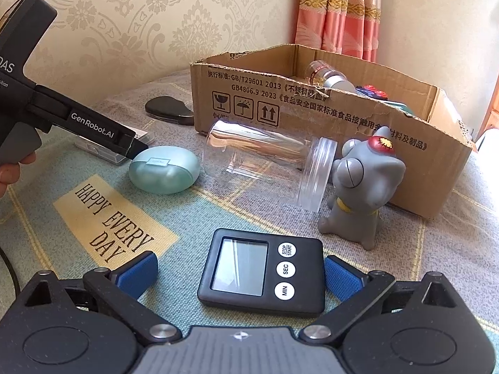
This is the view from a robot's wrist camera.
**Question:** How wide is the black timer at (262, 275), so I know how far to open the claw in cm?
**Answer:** A grasp on the black timer at (262, 275) requires a jaw opening of about 6.9cm.

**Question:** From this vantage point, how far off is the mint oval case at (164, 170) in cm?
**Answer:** The mint oval case at (164, 170) is at a depth of 19.4cm.

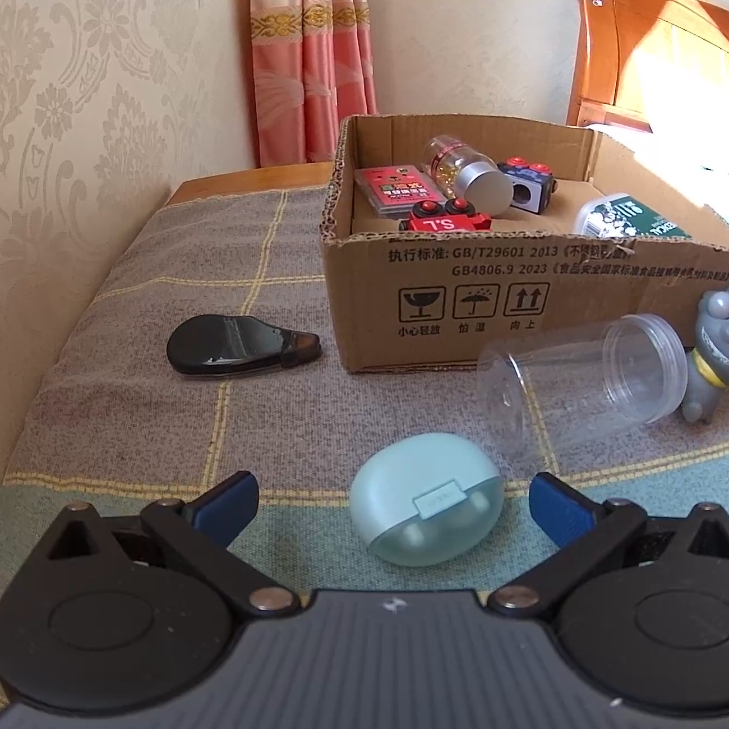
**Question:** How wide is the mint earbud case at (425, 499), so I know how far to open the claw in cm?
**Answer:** A grasp on the mint earbud case at (425, 499) requires a jaw opening of about 5.8cm.

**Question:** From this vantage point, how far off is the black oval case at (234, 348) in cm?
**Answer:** The black oval case at (234, 348) is at a depth of 21.2cm.

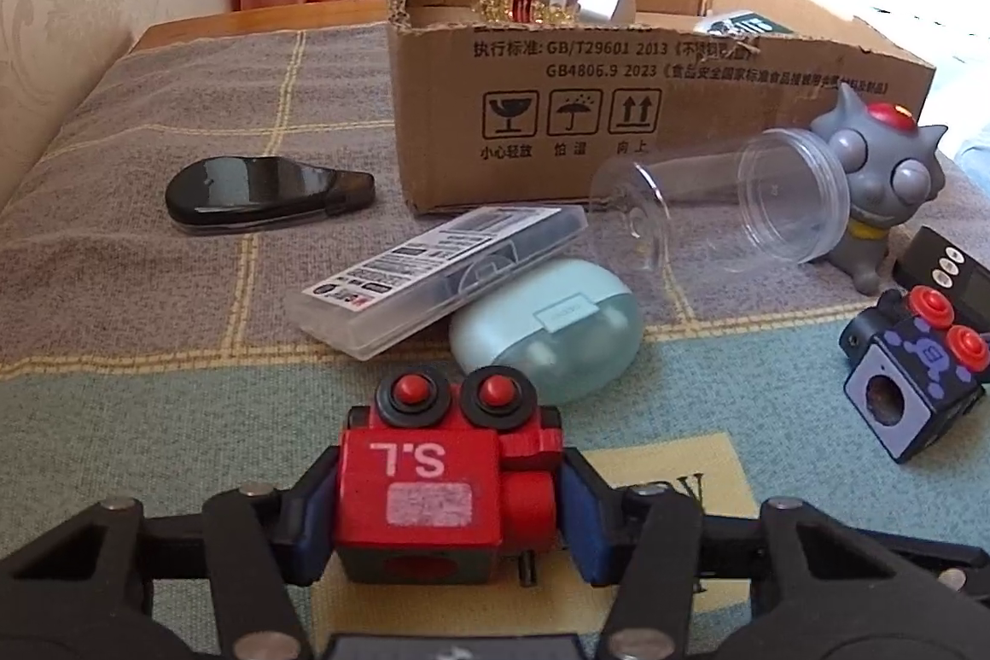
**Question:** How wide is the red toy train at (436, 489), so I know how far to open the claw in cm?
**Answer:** A grasp on the red toy train at (436, 489) requires a jaw opening of about 4.7cm.

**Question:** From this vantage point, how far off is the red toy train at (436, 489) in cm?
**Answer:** The red toy train at (436, 489) is at a depth of 12.8cm.

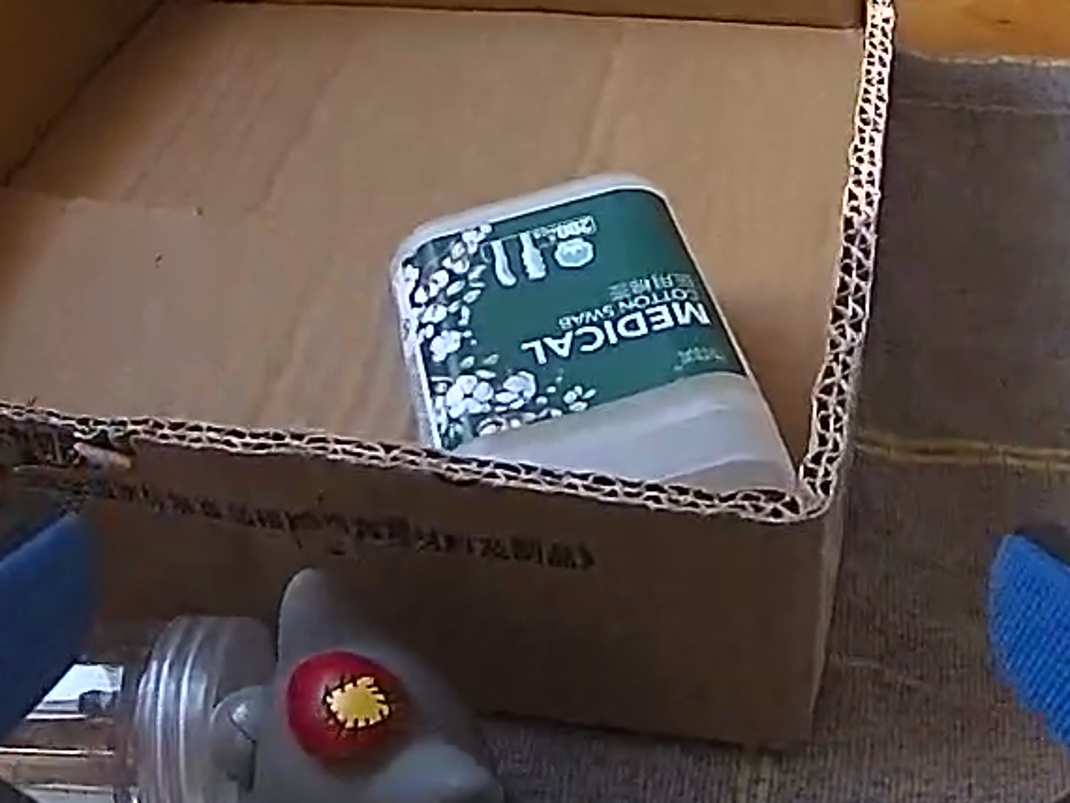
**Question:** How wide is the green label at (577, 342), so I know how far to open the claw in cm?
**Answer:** A grasp on the green label at (577, 342) requires a jaw opening of about 5.8cm.

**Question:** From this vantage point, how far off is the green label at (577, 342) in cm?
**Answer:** The green label at (577, 342) is at a depth of 26.7cm.

